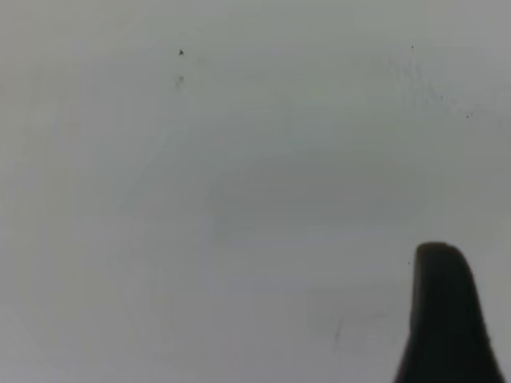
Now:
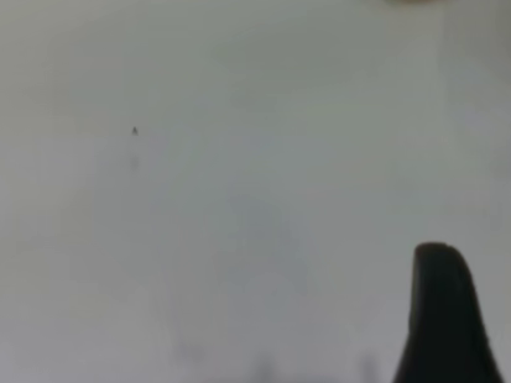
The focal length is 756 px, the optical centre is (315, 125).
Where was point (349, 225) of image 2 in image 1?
[378, 134]
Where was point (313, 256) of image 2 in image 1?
[344, 160]
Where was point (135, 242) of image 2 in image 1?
[177, 146]
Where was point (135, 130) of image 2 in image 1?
[181, 52]
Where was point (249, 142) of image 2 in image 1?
[285, 63]
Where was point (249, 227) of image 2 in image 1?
[284, 135]
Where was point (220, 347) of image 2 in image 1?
[255, 237]
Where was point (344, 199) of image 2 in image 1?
[374, 112]
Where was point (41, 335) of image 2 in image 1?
[86, 223]
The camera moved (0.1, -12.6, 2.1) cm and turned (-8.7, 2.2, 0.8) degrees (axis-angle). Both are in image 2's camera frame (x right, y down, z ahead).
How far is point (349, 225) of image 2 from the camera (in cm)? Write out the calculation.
Same point in image 1: (378, 134)
Lens distortion: small
Without the rotation = (378, 134) rotated by (8.7, -2.2, -0.8) degrees = (349, 18)
Parallax in y = 18 - 225 = -207 px
Pixels from centre = 18 - 125 = -107 px
Depth = (focal length * move down - pixels from centre * move ahead) / parallax = (756 * (-12.6) - (-107) * 2.1) / (-207) = (-9525.6 - (-224.7)) / (-207) = -9300.9 / (-207) = 44.9 cm
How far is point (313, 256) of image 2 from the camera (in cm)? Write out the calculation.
Same point in image 1: (344, 160)
Lens distortion: small
Without the rotation = (344, 160) rotated by (8.7, -2.2, -0.8) degrees = (315, 45)
Parallax in y = 45 - 256 = -211 px
Pixels from centre = 45 - 125 = -80 px
Depth = (focal length * move down - pixels from centre * move ahead) / parallax = (756 * (-12.6) - (-80) * 2.1) / (-211) = (-9525.6 - (-168)) / (-211) = -9357.6 / (-211) = 44.3 cm
